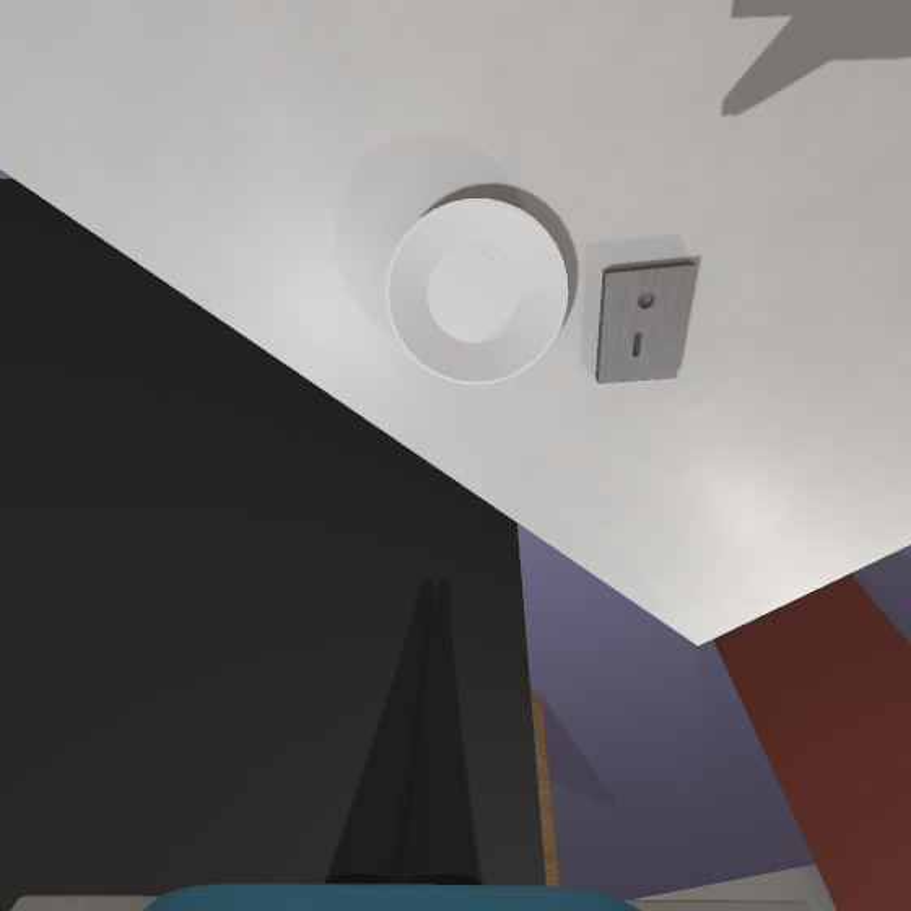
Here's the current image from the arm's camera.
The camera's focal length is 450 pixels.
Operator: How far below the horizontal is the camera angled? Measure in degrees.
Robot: 55
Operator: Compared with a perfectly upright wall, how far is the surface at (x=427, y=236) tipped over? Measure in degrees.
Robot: 57
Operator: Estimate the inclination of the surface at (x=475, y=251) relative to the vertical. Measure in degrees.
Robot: 89
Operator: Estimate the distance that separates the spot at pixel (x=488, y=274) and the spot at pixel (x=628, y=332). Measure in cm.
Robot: 13
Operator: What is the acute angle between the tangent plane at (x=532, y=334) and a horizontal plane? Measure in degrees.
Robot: 33
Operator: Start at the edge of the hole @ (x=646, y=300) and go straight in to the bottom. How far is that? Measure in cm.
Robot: 1
